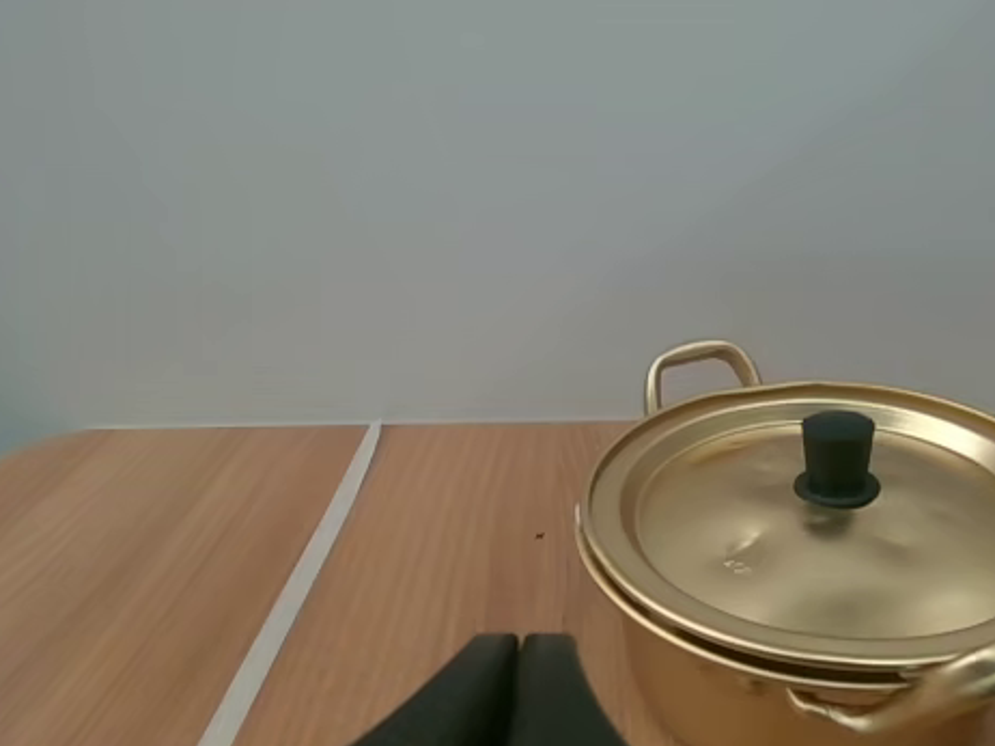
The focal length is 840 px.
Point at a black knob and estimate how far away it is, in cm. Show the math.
Position in the image: (838, 436)
Opposite edges: (837, 412), (837, 507)
Apparent size = 507 − 412 = 95 px
True size ≈ 3.1 cm
Distance = focal length × true size / apparent size = 840 × 3.1 / 95 = 27.4 cm
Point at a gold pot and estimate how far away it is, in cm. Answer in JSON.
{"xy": [843, 565], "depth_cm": 25.2}
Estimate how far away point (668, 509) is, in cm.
28.8
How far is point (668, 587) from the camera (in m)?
0.252
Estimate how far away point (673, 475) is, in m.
0.308
